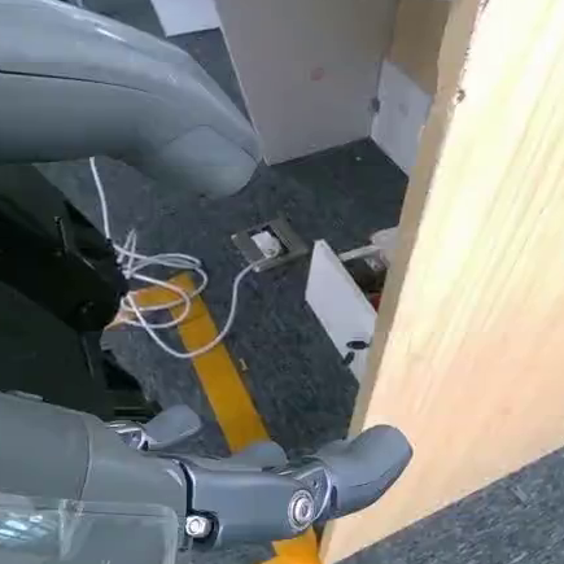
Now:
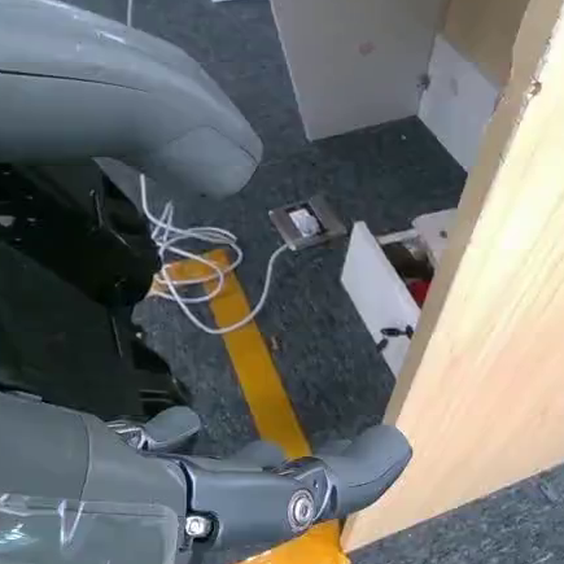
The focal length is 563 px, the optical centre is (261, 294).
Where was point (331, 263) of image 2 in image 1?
[295, 283]
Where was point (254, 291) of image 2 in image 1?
[221, 313]
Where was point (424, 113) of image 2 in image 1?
[376, 134]
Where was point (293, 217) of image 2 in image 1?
[256, 239]
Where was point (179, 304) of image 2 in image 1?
[147, 330]
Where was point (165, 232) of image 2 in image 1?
[129, 260]
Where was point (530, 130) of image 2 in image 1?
[459, 134]
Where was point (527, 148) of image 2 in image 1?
[458, 151]
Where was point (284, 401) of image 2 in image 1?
[256, 420]
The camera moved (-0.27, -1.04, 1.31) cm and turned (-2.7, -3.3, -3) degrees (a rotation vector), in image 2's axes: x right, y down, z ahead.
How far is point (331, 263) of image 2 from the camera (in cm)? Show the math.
Match in image 1: (295, 283)
Lens distortion: small
Corrected for the turn = (295, 283) rotated by (2.7, 3.3, 3) degrees = (329, 259)
Parallax in y = 259 - 263 = -4 px, too small to triangulate
Depth by eye ≈ 114.8 cm
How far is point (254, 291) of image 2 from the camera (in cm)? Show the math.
Match in image 1: (221, 313)
Lens distortion: small
Corrected for the turn = (221, 313) rotated by (2.7, 3.3, 3) degrees = (253, 285)
Parallax in y = 285 - 291 = -6 px, too small to triangulate
Depth by eye ≈ 108.1 cm
